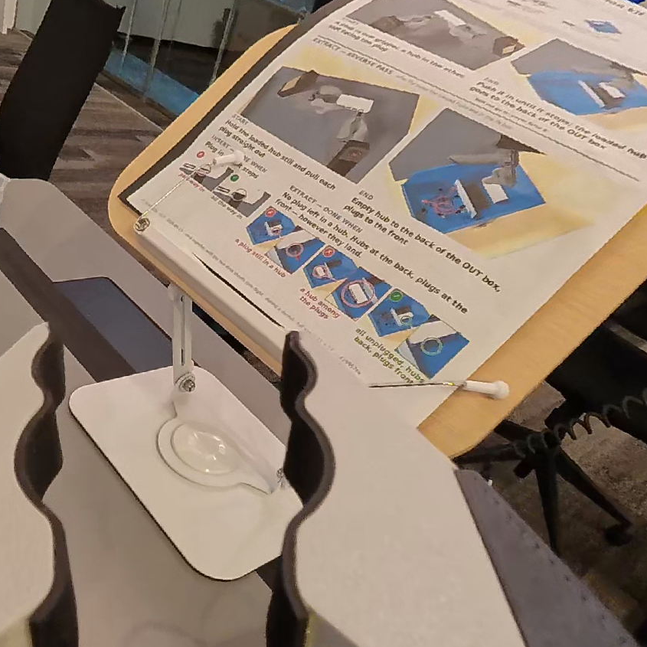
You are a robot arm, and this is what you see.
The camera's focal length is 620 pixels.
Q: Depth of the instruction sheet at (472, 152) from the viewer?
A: 452 millimeters
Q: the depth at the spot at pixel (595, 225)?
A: 412 millimeters
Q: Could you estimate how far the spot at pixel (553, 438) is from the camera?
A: 2024 millimeters
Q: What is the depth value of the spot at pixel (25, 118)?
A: 1352 millimeters
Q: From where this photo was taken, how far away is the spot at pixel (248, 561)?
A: 446 millimeters
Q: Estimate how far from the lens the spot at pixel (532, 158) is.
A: 442 millimeters
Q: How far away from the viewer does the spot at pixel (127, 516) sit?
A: 433 millimeters
